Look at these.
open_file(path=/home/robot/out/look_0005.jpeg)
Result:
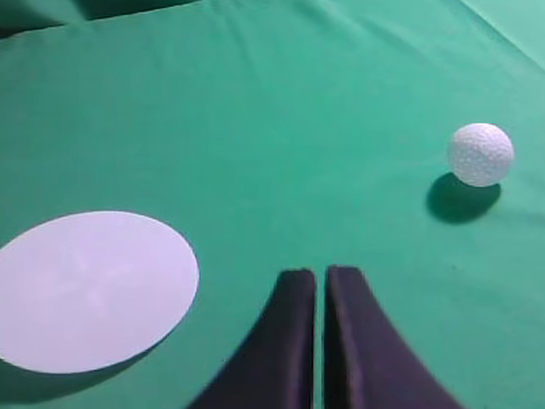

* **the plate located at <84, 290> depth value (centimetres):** 37.3
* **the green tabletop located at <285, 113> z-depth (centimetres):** 50.9
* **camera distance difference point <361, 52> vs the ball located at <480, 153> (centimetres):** 18.8
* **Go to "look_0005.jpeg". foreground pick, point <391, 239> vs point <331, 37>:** point <391, 239>
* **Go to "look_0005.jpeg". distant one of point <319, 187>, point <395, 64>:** point <395, 64>
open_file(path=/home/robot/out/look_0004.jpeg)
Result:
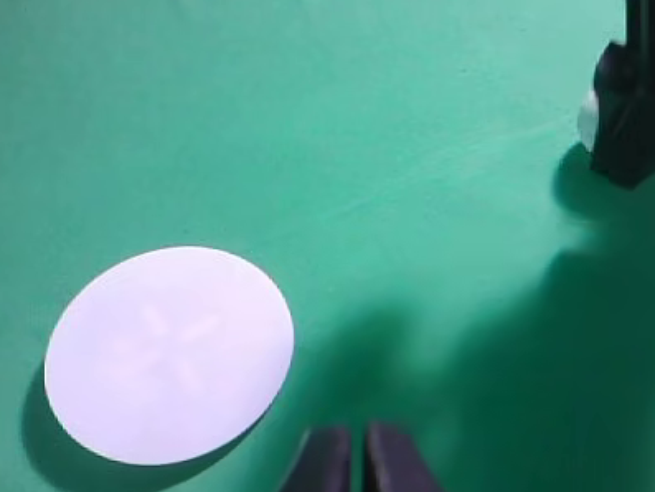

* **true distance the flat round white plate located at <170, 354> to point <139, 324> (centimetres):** 2.5
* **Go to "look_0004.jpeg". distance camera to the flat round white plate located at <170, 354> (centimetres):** 38.5
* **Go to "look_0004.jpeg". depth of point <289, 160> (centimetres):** 45.4
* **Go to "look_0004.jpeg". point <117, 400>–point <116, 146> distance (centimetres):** 17.9
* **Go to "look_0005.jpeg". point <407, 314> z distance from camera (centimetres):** 34.2
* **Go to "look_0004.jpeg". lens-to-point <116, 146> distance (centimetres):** 49.2
